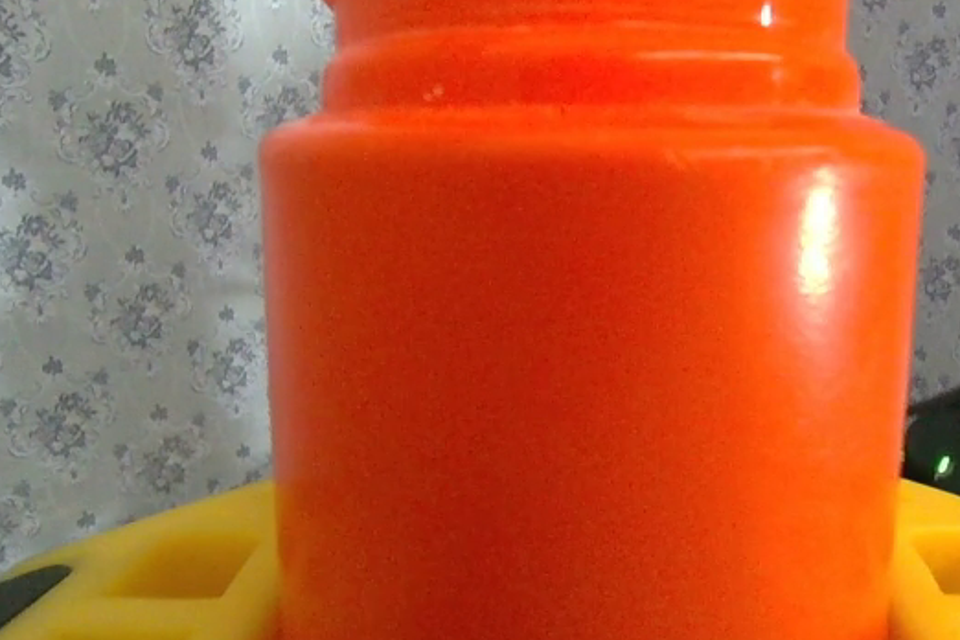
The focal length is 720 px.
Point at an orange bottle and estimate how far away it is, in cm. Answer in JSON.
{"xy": [593, 217], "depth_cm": 4.6}
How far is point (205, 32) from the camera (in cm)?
49.4
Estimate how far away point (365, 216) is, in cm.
4.9
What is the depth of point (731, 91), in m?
0.051
